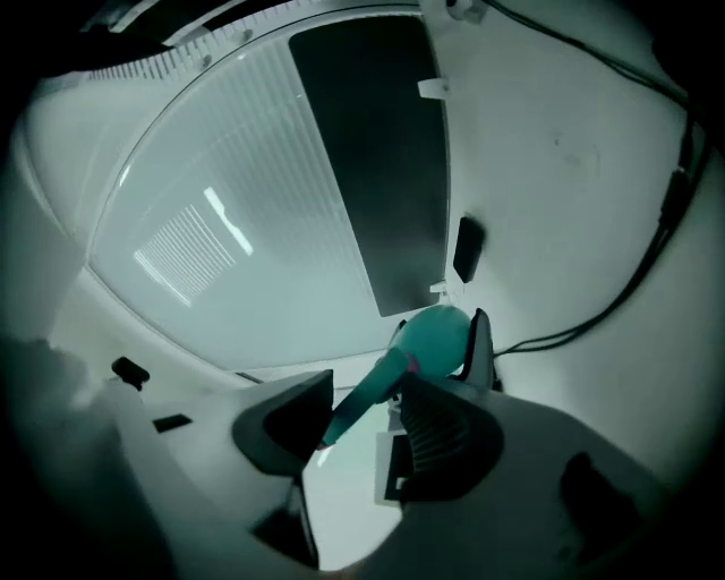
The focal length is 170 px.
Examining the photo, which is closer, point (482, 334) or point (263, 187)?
point (482, 334)

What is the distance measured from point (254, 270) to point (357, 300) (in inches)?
14.84

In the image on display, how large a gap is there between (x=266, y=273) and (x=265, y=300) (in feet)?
0.45

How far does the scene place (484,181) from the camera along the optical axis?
229 mm

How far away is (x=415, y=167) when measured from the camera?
30.1 cm

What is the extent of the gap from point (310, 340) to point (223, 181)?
2.417 feet

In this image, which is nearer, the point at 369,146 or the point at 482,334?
the point at 482,334

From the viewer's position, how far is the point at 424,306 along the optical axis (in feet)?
2.07

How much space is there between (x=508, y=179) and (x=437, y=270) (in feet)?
1.14

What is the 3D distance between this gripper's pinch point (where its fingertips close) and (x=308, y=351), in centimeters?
90.7

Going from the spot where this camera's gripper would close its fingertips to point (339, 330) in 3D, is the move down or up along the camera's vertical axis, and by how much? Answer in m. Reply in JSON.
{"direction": "down", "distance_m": 0.139}

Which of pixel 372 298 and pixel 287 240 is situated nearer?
pixel 287 240

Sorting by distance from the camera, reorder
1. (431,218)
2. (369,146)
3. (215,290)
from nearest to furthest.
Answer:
1. (369,146)
2. (431,218)
3. (215,290)

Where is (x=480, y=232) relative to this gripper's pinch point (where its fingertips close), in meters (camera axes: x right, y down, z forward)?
(0.234, -0.163, 0.181)

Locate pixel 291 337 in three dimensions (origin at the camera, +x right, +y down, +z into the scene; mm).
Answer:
(-356, 235, 783)

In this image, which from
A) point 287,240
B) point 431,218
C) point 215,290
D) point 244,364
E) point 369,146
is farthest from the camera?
point 244,364

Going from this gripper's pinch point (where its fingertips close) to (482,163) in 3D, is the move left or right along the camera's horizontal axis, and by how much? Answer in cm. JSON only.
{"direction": "right", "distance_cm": 20.4}

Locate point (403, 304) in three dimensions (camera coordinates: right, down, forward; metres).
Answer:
(0.142, 0.055, 0.606)

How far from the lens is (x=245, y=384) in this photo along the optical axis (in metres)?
1.30

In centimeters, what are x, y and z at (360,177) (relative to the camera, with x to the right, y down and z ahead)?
(-0.7, -22.5, 30.7)

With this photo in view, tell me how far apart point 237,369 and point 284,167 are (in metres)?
1.43

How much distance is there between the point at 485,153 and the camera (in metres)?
0.20

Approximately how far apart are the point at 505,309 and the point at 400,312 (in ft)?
1.30

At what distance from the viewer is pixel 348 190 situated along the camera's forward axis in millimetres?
323

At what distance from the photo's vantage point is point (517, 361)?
0.24m

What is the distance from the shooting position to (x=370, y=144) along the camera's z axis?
10.41 inches

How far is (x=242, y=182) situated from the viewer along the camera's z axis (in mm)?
317
